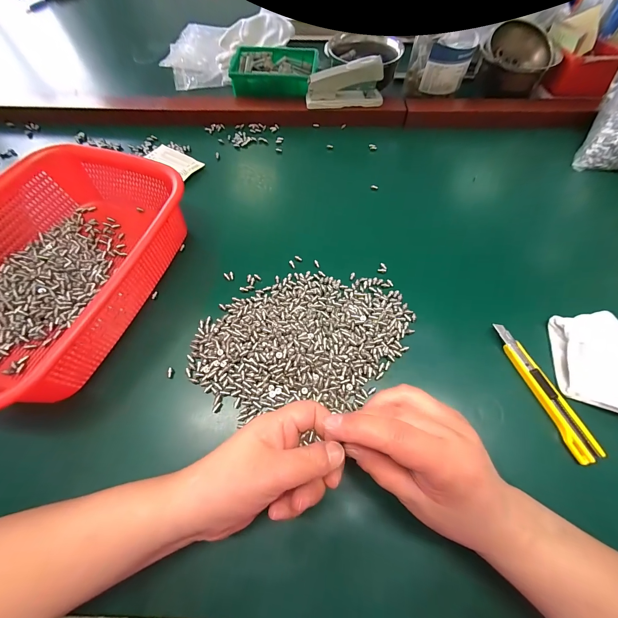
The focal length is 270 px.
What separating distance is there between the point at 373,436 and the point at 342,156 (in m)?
0.497

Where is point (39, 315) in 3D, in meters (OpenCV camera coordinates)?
(-0.289, 0.006, 0.292)

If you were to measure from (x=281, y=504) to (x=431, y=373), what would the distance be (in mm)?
394

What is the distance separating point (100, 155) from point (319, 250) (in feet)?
1.196

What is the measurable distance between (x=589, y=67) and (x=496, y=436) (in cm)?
59.7

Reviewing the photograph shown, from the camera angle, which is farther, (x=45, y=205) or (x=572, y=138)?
(x=572, y=138)

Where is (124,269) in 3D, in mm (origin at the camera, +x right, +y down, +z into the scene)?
(-168, -36, 247)

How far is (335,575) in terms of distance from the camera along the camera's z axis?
21.2 centimetres

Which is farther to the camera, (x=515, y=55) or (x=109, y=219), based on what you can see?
(x=515, y=55)

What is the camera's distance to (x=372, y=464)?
0.606 feet

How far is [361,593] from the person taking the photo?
206mm

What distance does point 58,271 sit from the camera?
0.316 meters

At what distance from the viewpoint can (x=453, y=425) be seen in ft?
0.580

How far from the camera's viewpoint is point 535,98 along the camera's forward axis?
49.1 cm

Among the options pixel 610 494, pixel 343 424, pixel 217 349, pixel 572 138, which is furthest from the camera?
pixel 572 138

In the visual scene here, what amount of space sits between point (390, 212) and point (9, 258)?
1.872ft

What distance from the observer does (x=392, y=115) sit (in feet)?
1.515

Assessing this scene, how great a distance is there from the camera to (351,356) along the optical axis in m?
0.269

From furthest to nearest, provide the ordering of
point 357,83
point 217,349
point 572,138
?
1. point 572,138
2. point 357,83
3. point 217,349

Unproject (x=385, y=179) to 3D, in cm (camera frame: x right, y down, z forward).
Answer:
(15.2, -25.7, 54.2)

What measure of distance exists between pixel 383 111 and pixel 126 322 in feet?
1.639

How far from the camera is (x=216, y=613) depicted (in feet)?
0.650

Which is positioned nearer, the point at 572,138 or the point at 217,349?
the point at 217,349
